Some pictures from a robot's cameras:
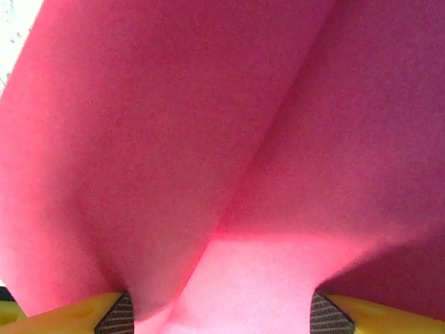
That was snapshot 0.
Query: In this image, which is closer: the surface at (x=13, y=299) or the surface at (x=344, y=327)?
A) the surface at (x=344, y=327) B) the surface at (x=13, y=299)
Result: A) the surface at (x=344, y=327)
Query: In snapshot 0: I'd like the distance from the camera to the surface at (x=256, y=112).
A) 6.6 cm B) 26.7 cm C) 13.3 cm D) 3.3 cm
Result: A) 6.6 cm
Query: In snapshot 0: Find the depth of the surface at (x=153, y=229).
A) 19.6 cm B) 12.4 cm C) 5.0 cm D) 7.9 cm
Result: D) 7.9 cm
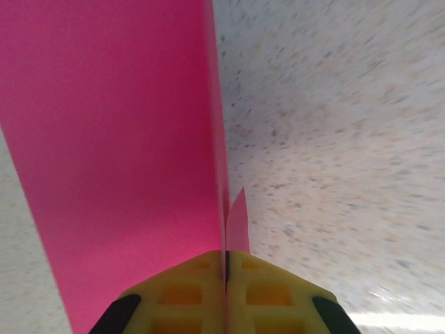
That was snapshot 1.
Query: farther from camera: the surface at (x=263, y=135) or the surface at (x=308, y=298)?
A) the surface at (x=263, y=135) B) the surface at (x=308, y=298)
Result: A) the surface at (x=263, y=135)
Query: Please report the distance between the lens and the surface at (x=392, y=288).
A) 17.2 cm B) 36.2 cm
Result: A) 17.2 cm
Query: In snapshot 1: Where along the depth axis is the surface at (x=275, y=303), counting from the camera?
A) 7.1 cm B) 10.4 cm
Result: A) 7.1 cm
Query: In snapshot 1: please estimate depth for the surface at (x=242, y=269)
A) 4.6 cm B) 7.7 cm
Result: B) 7.7 cm
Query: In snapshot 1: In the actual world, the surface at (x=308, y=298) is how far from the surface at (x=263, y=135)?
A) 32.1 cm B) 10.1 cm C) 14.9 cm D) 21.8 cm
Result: C) 14.9 cm
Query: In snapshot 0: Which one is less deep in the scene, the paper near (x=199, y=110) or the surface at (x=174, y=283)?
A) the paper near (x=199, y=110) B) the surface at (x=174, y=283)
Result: A) the paper near (x=199, y=110)
